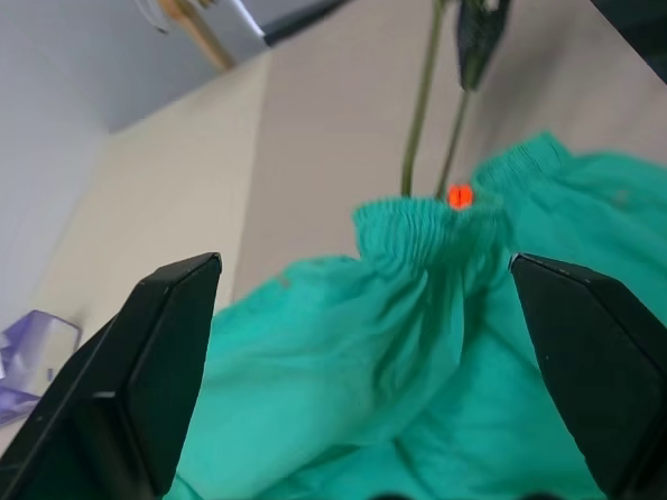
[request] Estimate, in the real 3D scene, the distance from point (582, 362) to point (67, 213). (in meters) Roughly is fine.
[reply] 0.80 m.
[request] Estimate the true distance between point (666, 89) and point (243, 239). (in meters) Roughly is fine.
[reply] 0.36 m.
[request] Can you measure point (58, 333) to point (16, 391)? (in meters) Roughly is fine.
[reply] 0.07 m.
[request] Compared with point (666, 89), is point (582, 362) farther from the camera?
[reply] Nope.
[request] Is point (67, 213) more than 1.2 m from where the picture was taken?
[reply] Nope.
